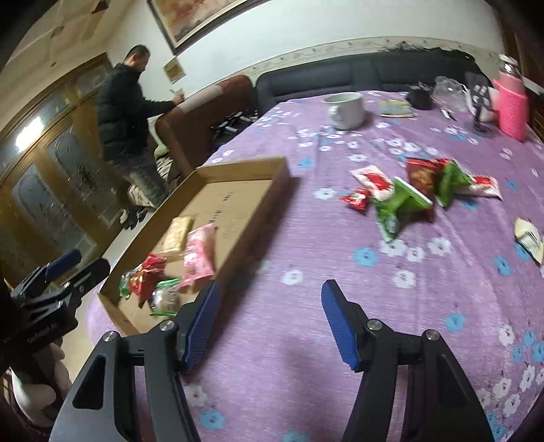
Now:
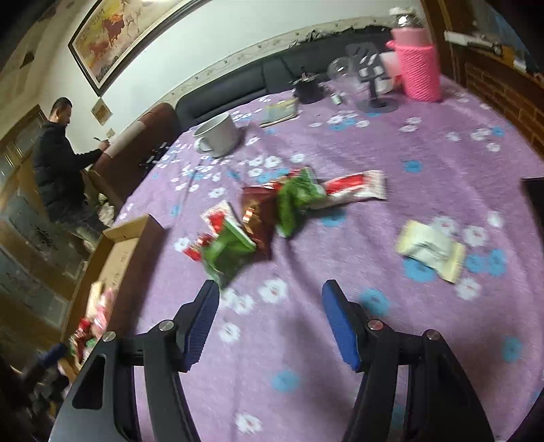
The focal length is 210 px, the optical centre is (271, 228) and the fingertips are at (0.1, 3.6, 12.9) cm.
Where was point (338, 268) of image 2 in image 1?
[481, 238]
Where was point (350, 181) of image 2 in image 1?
[481, 180]
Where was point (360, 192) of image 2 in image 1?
[488, 190]
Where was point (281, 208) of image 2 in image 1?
[442, 183]
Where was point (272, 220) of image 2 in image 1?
[433, 191]
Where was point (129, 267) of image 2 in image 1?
[261, 204]
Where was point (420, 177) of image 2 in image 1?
[517, 194]
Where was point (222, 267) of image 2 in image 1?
[399, 218]
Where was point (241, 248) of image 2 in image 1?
[418, 204]
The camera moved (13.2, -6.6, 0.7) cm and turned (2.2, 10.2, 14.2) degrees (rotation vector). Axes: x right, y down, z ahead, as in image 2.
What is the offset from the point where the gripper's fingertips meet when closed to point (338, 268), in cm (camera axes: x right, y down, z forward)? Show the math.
In image 1: (481, 238)
Lens distortion: too large to triangulate
Depth by eye ≈ 16.1 cm
Right of the camera ≈ 5.4 cm
Down from the camera ≈ 3.2 cm
From the fingertips = (right, down, depth) - fingertips = (5.4, 3.2, 16.1) - (0.1, 3.6, 12.9) = (5.3, -0.4, 3.2) cm
Between the fingers? no
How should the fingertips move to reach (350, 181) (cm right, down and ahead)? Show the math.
In image 1: (481, 180)
Lens distortion: too large to triangulate
Depth by eye ≈ 18.9 cm
Right of the camera ≈ 7.7 cm
Down from the camera ≈ -4.6 cm
From the fingertips = (right, down, depth) - fingertips = (7.7, -4.6, 18.9) - (0.1, 3.6, 12.9) = (7.6, -8.2, 6.0) cm
Between the fingers? no
